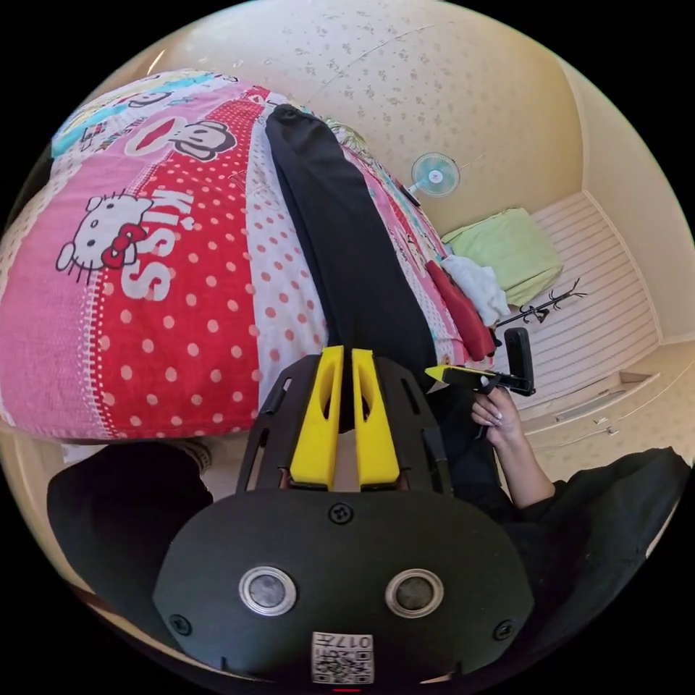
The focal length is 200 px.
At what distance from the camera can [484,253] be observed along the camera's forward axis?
1654 millimetres

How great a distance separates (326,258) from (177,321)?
171 millimetres

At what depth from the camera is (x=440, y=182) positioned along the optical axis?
1042 mm

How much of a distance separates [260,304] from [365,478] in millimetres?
138

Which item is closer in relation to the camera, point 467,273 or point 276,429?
point 276,429

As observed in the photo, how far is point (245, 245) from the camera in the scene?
14.7 cm

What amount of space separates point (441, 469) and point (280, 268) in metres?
0.18

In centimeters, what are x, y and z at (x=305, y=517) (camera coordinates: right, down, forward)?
(-1.2, 4.4, 4.4)

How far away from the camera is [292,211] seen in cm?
20.5

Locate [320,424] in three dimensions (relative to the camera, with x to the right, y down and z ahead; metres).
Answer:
(-0.012, 0.028, 0.078)

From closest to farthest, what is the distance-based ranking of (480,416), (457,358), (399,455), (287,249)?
(399,455)
(287,249)
(480,416)
(457,358)

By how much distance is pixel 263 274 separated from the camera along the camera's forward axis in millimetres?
154

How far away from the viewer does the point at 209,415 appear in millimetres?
120

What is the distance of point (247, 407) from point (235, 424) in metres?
0.02

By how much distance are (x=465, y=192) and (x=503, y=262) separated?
768 mm

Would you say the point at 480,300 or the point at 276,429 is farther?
the point at 480,300

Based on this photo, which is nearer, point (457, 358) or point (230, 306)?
point (230, 306)

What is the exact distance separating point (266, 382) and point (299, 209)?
0.20 meters

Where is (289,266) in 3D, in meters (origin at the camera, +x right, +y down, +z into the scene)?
(-0.057, -0.084, 0.178)

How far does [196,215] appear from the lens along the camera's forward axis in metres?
0.12

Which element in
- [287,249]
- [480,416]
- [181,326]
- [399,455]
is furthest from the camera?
[480,416]

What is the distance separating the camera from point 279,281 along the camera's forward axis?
0.16m

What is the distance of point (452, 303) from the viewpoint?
584 millimetres
